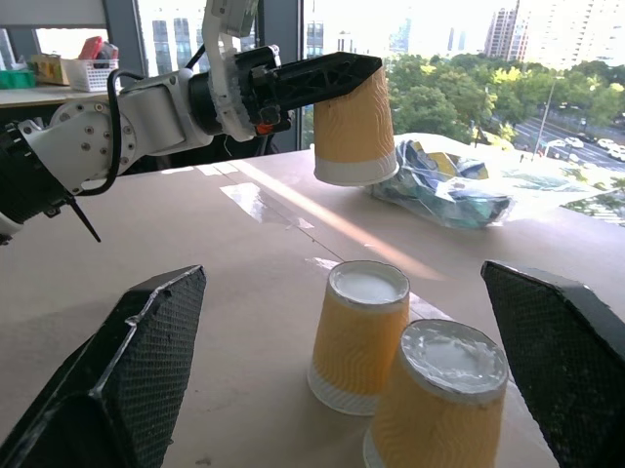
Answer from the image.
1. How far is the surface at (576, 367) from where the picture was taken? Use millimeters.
67 mm
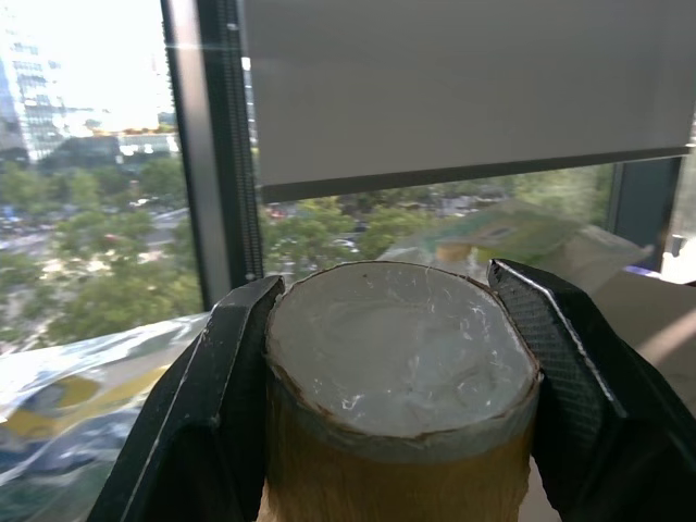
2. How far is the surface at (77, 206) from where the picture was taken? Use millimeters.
716 mm
